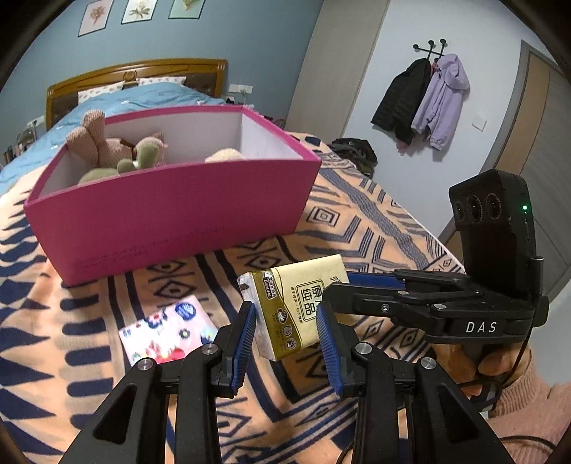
<question>Can you see the yellow tissue pack? Format: JSON</question>
<answer>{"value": true}</answer>
<question>Compute the depth of the spot at (302, 92) in camera coordinates. In mm, please. Format: JSON</question>
<answer>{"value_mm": 1916}</answer>
<question>What distance separates the spot at (148, 229) from the spot at (254, 97), in mm? Format: JSON</question>
<answer>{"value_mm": 2336}</answer>
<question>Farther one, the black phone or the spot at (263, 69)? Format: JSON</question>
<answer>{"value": null}</answer>
